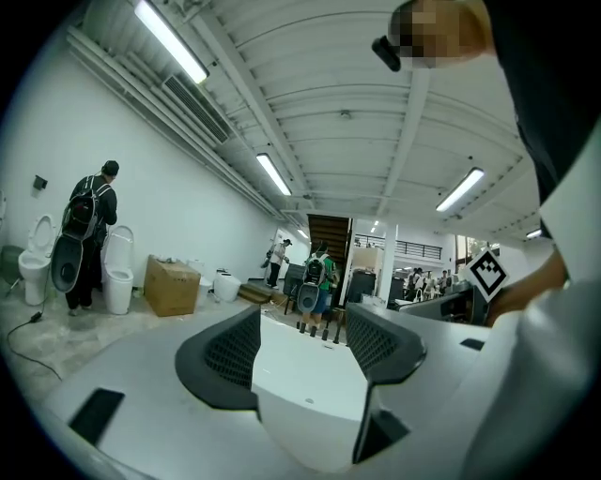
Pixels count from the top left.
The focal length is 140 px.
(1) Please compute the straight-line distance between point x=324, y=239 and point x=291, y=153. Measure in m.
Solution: Around 3.19 m, point to point.
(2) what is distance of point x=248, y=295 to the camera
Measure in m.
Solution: Estimated at 3.23 m.
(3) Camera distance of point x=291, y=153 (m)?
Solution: That's 2.12 m.
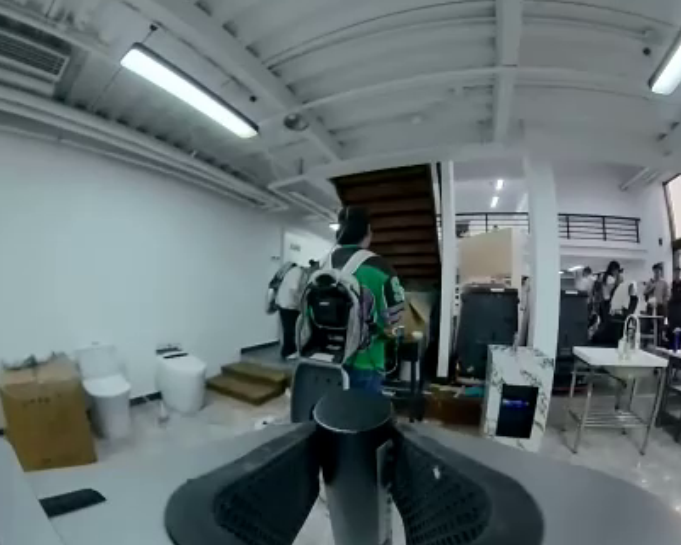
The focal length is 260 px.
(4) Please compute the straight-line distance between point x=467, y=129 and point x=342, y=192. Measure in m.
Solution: Around 1.78 m, point to point.
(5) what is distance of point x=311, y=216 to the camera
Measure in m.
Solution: Estimated at 5.03 m.
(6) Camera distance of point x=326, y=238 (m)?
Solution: That's 5.87 m.
